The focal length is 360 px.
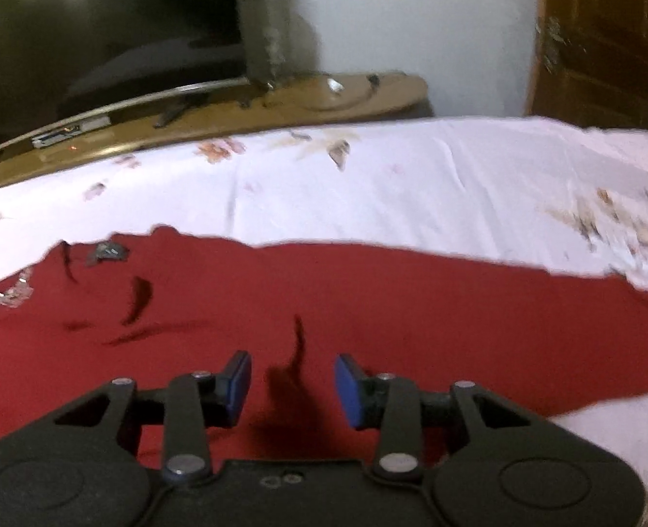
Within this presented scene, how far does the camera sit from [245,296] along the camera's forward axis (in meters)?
0.226

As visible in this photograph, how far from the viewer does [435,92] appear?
108.9cm

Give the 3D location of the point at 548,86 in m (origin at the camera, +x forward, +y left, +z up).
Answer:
(0.936, -0.769, 0.596)

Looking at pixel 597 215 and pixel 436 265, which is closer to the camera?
pixel 436 265

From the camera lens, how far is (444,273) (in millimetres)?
255

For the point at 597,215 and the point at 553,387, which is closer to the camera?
the point at 553,387

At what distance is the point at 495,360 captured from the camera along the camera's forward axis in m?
0.201

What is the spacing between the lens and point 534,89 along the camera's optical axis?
95.8 cm

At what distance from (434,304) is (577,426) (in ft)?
0.424

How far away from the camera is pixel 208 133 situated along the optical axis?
700 millimetres

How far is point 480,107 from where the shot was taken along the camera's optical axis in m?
1.131

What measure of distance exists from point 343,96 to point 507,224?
0.652 metres

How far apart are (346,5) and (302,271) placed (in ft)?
3.309

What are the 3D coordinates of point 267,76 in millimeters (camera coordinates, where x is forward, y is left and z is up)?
(914, 151, 531)

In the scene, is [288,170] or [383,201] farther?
[288,170]

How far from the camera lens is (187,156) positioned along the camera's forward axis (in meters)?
0.423

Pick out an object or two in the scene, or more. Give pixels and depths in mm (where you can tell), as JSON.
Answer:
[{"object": "garment", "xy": [400, 310], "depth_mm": 228}, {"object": "brown door", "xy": [608, 29]}]

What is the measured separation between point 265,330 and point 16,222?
1.315 feet
